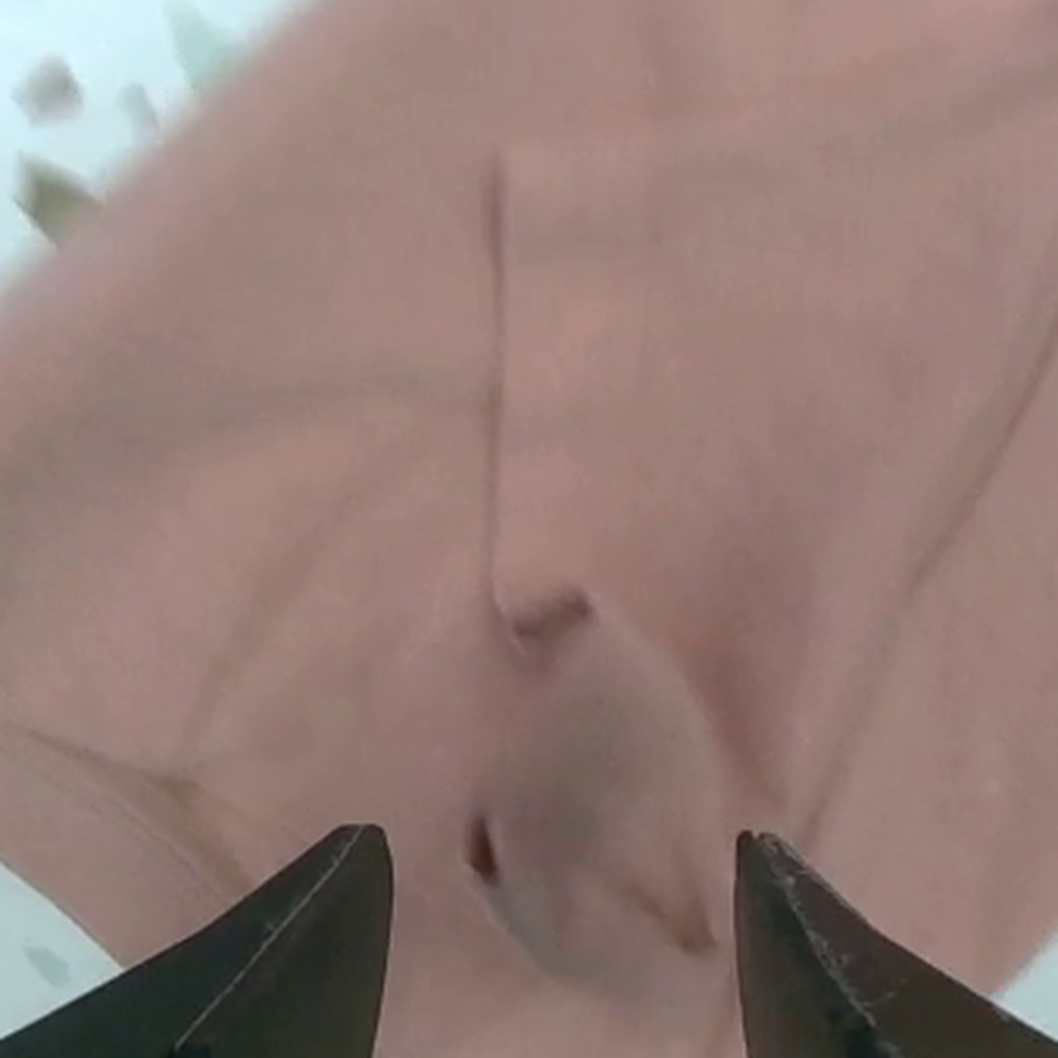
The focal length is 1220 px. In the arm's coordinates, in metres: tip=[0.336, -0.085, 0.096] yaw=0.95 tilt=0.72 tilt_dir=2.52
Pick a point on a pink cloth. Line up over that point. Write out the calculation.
Pink cloth: at (831, 376)
Spot straight below the gripper: (576, 726)
Offset right in the image ≈ 0.048 m
Offset up in the image ≈ 0.066 m
Image right, in the arm's axes = (cos(yaw), sin(yaw)) = (cos(0.95), sin(0.95)) = (0.582, 0.813)
Image up, in the arm's axes = (-sin(yaw), cos(yaw)) = (-0.813, 0.582)
Move = offset right · image right + offset up · image up = 0.048 · (0.582, 0.813) + 0.066 · (-0.813, 0.582) = (-0.026, 0.077) m
Goal = tip + move = (0.336, -0.085) + (-0.026, 0.077) = (0.310, -0.008) m
Length of the move = √((-0.026)² + 0.077²) = 0.081 m
Lined up before the move (within 0.02 m)? 0.081 ≥ 0.02, so no
